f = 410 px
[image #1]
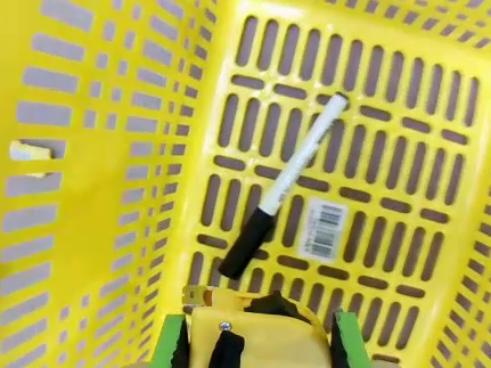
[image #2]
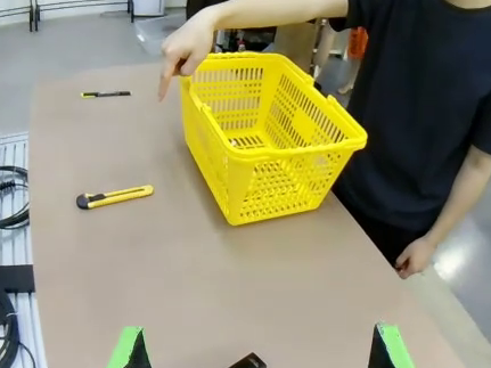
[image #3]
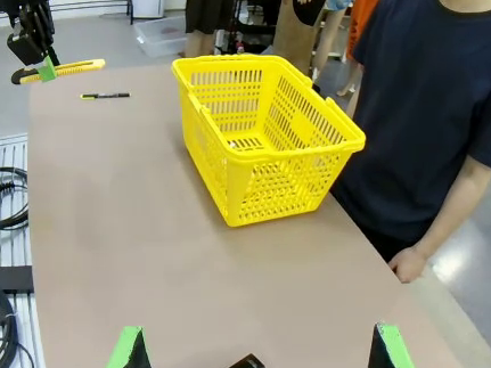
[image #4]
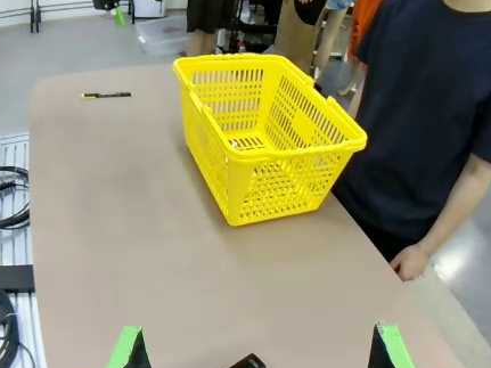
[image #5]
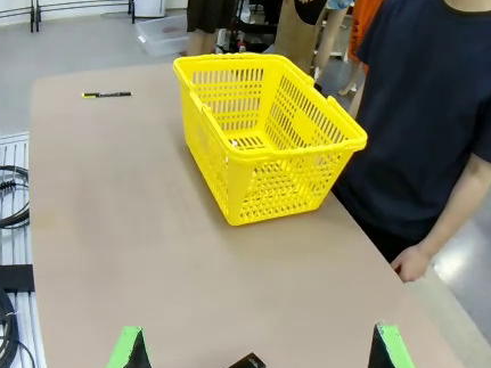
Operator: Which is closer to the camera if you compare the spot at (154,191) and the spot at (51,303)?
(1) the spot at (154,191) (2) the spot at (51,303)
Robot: 2
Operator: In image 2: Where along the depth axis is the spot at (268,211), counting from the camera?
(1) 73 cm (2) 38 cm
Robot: 1
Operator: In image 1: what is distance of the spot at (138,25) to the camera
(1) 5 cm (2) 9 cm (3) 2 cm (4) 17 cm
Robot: 4
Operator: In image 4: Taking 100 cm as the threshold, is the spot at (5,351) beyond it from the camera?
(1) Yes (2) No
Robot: 2
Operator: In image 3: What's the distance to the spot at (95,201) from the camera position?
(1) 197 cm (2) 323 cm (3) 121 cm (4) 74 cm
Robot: 4
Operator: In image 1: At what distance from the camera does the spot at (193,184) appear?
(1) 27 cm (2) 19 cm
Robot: 1
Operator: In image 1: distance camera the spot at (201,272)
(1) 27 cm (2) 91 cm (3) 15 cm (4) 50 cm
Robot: 1
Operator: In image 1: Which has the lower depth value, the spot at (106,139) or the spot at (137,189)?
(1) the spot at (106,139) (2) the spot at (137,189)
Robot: 1
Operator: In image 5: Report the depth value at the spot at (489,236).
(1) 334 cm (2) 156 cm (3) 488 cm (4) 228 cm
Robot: 4
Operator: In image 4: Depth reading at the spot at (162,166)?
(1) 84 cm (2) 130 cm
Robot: 1
